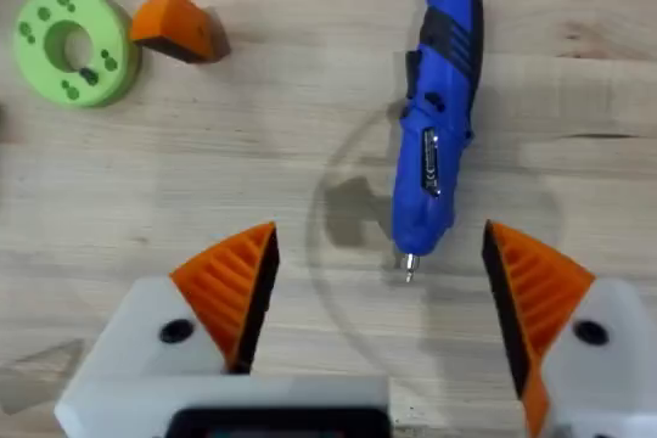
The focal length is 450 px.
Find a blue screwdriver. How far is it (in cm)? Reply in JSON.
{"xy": [445, 60], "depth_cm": 31.1}
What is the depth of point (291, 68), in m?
0.353
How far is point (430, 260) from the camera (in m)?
0.372
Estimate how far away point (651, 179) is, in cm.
35.5
